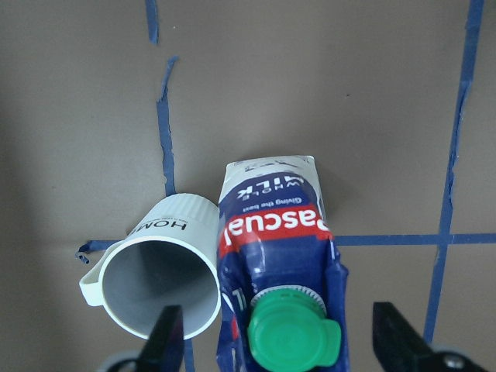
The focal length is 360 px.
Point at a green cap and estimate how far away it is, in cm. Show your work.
Location: (291, 336)
Edge pixels: (248, 330), (340, 330)
Size in pixels = 340 − 248 = 92 px
True size ≈ 3.6 cm
Distance = focal length × true size / size in pixels = 360 × 3.6 / 92 = 14.1 cm
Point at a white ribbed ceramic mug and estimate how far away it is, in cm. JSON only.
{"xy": [160, 266], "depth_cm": 31.2}
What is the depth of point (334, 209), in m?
0.315
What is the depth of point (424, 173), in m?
0.303
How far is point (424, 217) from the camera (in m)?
0.315
